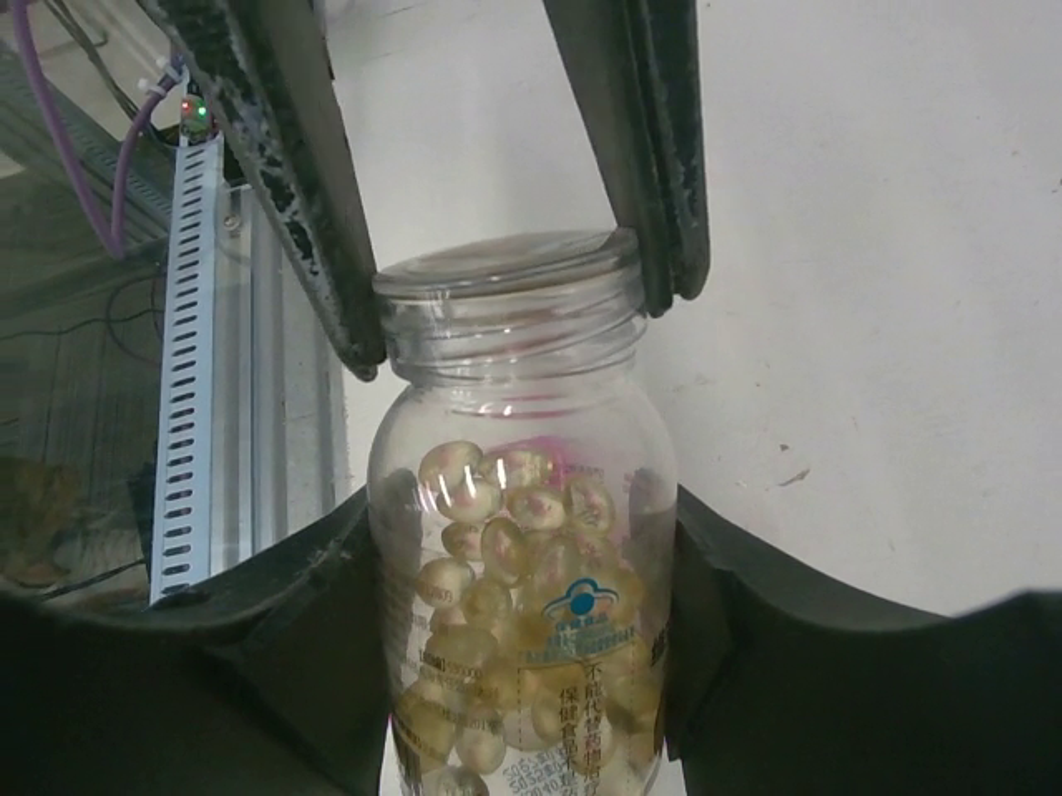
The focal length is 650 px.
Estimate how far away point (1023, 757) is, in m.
0.038
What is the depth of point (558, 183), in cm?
40.1
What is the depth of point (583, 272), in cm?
8.3
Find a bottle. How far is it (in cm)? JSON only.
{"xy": [525, 488], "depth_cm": 8.9}
